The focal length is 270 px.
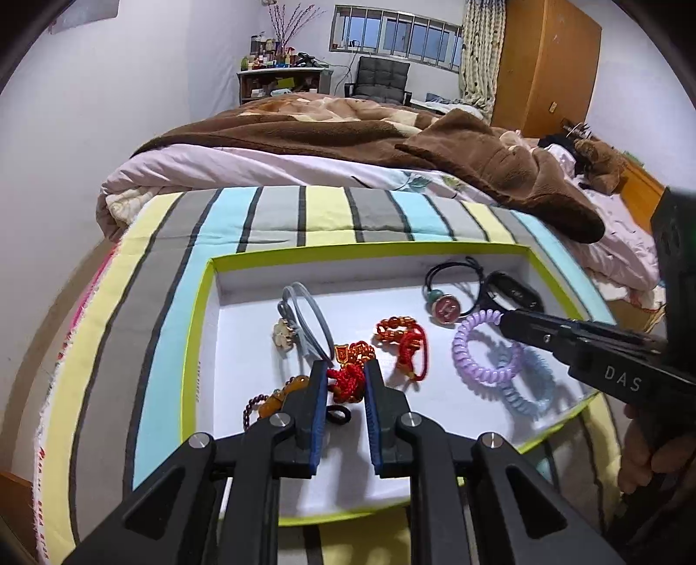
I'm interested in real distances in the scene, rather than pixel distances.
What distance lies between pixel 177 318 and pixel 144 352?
0.114ft

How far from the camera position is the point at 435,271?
0.666ft

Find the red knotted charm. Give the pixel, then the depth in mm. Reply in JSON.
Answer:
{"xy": [349, 382], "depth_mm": 125}

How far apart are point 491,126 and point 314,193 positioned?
7.744 feet

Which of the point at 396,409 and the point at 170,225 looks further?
the point at 170,225

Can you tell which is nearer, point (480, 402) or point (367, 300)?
point (480, 402)

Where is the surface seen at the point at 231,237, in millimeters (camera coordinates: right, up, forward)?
(-100, 56, 220)

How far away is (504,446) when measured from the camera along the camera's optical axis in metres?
0.060

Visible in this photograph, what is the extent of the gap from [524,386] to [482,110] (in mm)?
2514

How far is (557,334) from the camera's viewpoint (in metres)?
0.115

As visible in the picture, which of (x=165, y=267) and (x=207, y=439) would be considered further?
(x=165, y=267)

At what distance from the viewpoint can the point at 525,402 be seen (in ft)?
0.444

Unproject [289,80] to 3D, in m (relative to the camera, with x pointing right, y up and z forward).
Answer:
(-0.467, 1.886, 1.696)

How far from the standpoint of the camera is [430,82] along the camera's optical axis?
1721 mm

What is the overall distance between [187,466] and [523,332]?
0.178 m

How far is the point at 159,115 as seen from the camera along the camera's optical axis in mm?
928

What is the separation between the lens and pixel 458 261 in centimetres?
20.6

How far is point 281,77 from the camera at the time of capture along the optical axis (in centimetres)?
167.7
